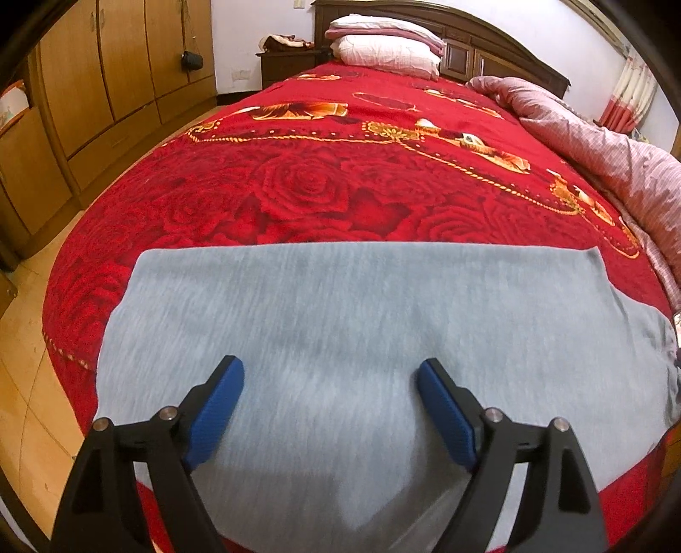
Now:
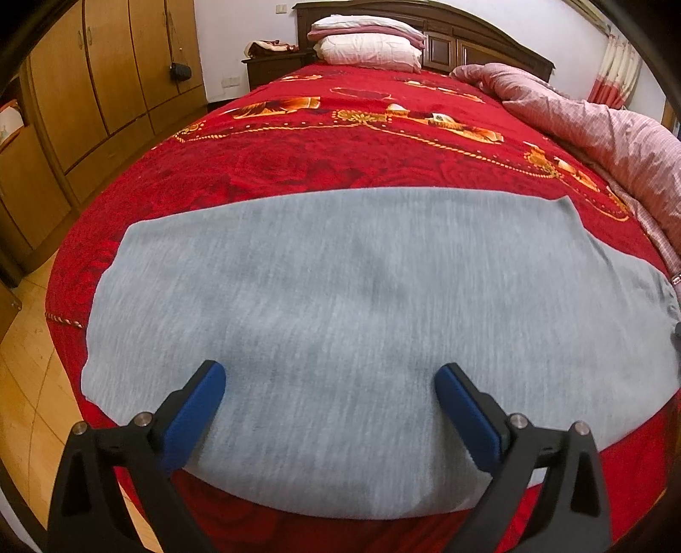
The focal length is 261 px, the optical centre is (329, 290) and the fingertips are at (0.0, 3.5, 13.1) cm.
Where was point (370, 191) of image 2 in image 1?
[430, 245]
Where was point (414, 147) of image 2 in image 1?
[452, 176]
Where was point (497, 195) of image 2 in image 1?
[543, 252]
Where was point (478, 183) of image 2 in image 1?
[518, 228]
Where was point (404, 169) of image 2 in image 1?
[450, 208]
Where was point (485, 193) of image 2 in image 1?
[534, 250]
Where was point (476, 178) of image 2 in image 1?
[515, 221]
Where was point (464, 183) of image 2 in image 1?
[507, 229]
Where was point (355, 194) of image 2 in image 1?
[414, 249]
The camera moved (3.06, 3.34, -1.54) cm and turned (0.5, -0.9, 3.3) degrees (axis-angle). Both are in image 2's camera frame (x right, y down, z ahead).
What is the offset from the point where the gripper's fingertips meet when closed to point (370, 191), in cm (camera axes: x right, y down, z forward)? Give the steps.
Match in image 1: (430, 245)
Lens distortion: small
Corrected for the turn = (430, 245) rotated by (-0.5, 0.9, -3.3) degrees = (432, 241)
Disparity in x = 432 − 370 = 62 px
Pixels from centre = 432 − 329 = 103 px
Depth = (focal length × move right − pixels from centre × move ahead) / disparity = (261 × 3.06 − 103 × (-1.54)) / 62 = (798.66 − (-158.62)) / 62 = 957.28 / 62 = 15.4 cm
Right of the camera ≈ 2.6 cm
Down from the camera ≈ -6.2 cm
From the fingertips = (right, down, depth) − fingertips = (2.6, -6.2, 15.4) − (0.0, 3.5, 13.1) = (2.6, -9.7, 2.3) cm
Between the fingers? no
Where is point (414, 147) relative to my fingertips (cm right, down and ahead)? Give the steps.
Match in image 1: (452, 176)
Lens distortion: too large to triangulate
Estimated depth ≈ 23.4 cm
Right of the camera ≈ 9.0 cm
Down from the camera ≈ -15.1 cm
From the fingertips = (right, down, depth) − fingertips = (9.0, -15.1, 23.4) − (0.0, 3.5, 13.1) = (9.0, -18.6, 10.3) cm
Between the fingers? no
